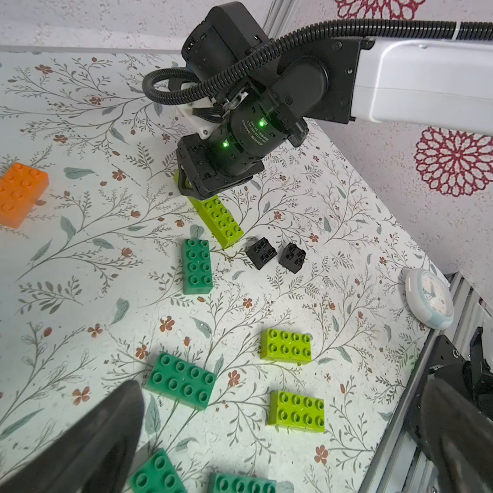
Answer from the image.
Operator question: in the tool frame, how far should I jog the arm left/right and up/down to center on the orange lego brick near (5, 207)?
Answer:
Move the gripper 284 millimeters to the left and 29 millimeters down.
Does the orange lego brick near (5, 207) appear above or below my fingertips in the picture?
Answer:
The orange lego brick near (5, 207) appears above the fingertips in the picture.
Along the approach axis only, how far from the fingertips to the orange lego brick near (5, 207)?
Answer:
212 millimeters.
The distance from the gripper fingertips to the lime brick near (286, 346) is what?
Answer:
Around 284 millimeters, I'd say.
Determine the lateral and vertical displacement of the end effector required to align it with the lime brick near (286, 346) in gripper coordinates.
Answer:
To line the gripper up with the lime brick near (286, 346) in its own frame, it should move 2 millimeters to the left and 200 millimeters down.
